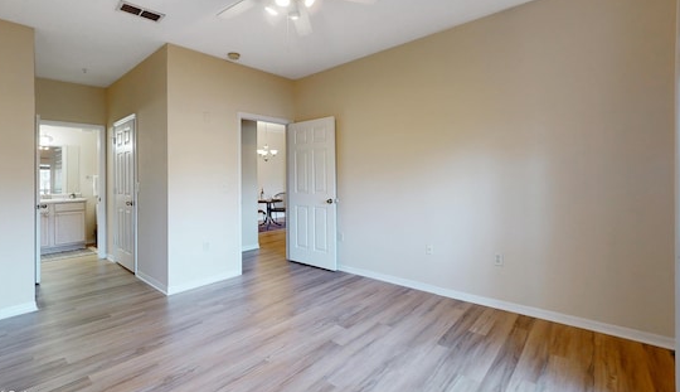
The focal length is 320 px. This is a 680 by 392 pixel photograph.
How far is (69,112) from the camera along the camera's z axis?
444cm

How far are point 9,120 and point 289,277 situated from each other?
3.25m

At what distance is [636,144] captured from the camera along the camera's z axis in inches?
97.7

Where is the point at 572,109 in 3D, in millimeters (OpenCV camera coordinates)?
(1912, -724, 2707)

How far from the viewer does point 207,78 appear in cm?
370

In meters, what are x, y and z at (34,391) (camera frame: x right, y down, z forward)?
(-1.84, 1.17, 1.86)

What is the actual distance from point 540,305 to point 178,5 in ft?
13.5

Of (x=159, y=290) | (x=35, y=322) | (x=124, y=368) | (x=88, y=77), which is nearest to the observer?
(x=124, y=368)

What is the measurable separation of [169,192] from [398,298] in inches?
107

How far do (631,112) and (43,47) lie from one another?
5633 millimetres

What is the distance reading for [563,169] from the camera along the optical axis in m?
2.77

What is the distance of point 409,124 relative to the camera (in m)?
3.64

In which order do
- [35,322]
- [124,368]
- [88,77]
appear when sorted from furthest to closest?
[88,77] → [35,322] → [124,368]

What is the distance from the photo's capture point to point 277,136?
9876 millimetres

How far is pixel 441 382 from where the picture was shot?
205 centimetres

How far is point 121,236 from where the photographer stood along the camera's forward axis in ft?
14.7

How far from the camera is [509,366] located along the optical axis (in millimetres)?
2230

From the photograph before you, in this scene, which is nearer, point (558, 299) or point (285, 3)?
point (285, 3)

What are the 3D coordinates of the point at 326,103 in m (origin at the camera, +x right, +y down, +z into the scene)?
(-0.20, -1.31, 4.45)

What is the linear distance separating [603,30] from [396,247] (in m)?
2.69

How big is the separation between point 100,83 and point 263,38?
3.10m

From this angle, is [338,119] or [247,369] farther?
[338,119]
